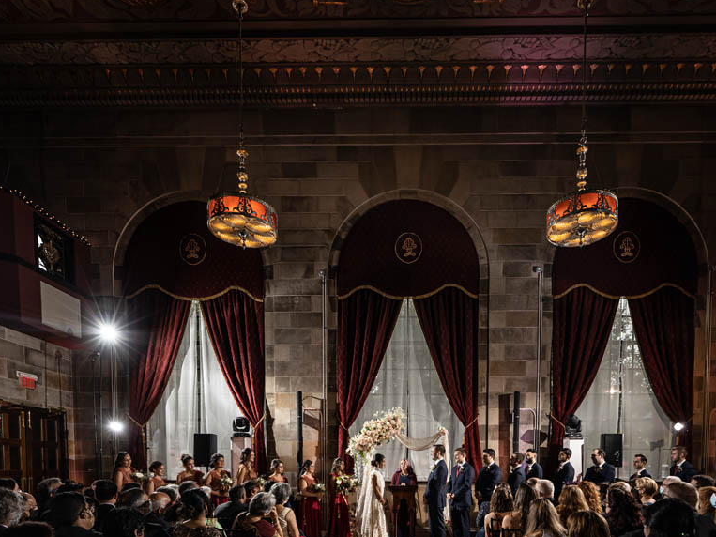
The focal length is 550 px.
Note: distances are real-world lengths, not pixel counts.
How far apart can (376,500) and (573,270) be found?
16.4 ft

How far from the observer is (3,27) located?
8809 mm

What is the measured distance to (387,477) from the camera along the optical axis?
9.31 metres

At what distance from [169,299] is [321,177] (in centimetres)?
340

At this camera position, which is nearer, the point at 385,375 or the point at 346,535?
the point at 346,535

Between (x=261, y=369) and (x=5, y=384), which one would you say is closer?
(x=5, y=384)

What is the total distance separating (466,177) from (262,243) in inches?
173

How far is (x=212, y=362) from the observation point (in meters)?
9.82

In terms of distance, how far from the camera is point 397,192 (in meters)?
9.42

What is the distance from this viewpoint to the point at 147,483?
7431mm

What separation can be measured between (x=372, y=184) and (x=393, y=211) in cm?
60

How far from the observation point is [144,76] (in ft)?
30.6

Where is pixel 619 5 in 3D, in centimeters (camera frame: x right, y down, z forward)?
(379, -380, 783)

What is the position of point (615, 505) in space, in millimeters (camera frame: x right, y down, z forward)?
(1920, 1769, 3931)

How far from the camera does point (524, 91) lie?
29.6ft

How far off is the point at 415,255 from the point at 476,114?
8.62 ft

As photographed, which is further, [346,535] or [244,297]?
[244,297]

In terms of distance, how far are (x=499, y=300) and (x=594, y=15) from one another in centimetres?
456

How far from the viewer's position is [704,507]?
4493 mm

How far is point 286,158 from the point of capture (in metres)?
9.55

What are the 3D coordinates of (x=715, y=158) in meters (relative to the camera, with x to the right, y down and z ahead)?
(6.06, -1.87, 9.00)
